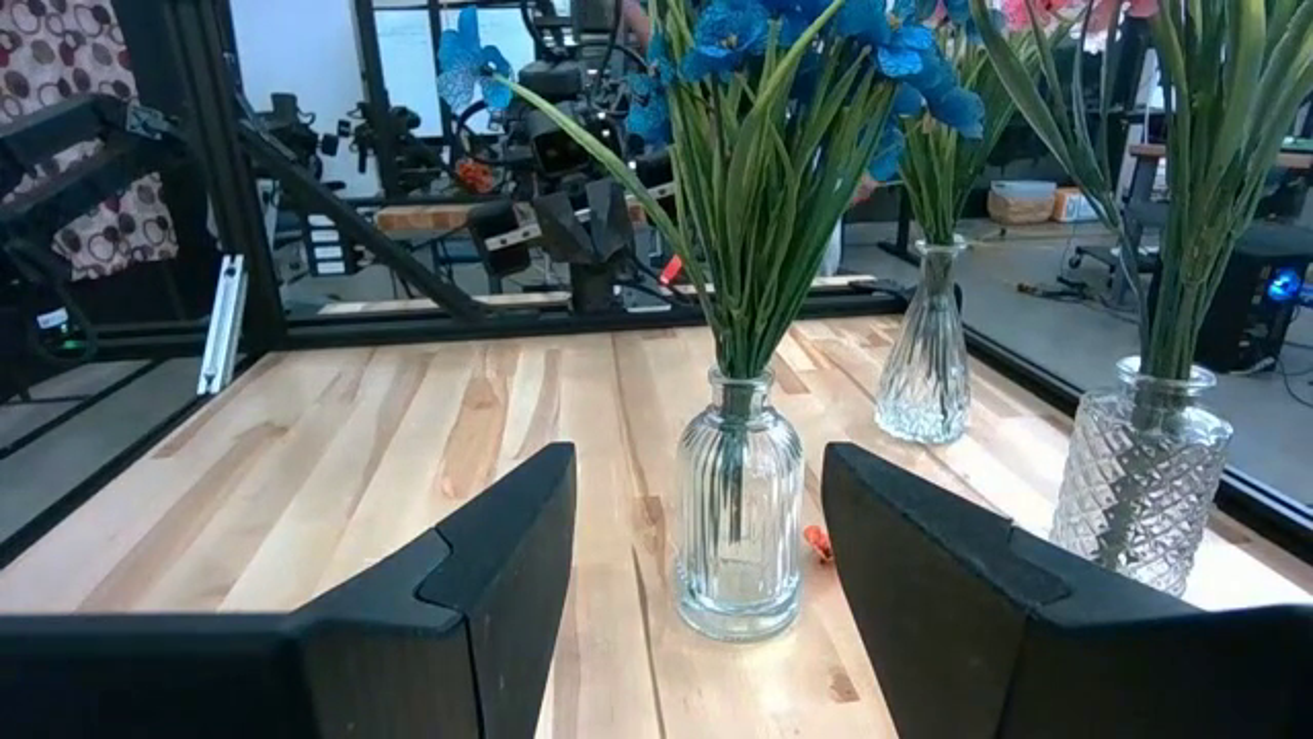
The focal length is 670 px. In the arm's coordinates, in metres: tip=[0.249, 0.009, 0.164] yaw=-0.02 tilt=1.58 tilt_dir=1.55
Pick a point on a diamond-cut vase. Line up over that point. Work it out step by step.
Diamond-cut vase: pixel (1143, 487)
Going straight down, the gripper lands: below the picture
Error right in the picture ≈ 0.191 m
Error up in the picture ≈ 0.142 m
Picture right, in the arm's axes = (cos(yaw), sin(yaw)) = (cos(-0.02), sin(-0.02)) = (1.000, -0.020)
Picture up, in the arm's axes = (-sin(yaw), cos(yaw)) = (0.020, 1.000)
Move = error right × picture right + error up × picture up = 0.191 × (1.000, -0.020) + 0.142 × (0.020, 1.000) = (0.194, 0.138) m
Target = tip + move = (0.249, 0.009) + (0.194, 0.138) = (0.443, 0.147) m
Length of the move = √(0.194² + 0.138²) = 0.238 m
Lined up before the move (within 0.02 m)? 0.238 ≥ 0.02, so no
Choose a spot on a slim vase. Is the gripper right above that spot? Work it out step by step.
Slim vase: pixel (926, 374)
Going straight down, the gripper lands: below the picture
Error right in the picture ≈ 0.189 m
Error up in the picture ≈ 0.361 m
Picture right, in the arm's axes = (cos(yaw), sin(yaw)) = (cos(-0.02), sin(-0.02)) = (1.000, -0.020)
Picture up, in the arm's axes = (-sin(yaw), cos(yaw)) = (0.020, 1.000)
Move = error right × picture right + error up × picture up = 0.189 × (1.000, -0.020) + 0.361 × (0.020, 1.000) = (0.196, 0.357) m
Target = tip + move = (0.249, 0.009) + (0.196, 0.357) = (0.445, 0.366) m
Length of the move = √(0.196² + 0.357²) = 0.407 m
Lined up (within 0.02 m)? 0.407 ≥ 0.02, so no
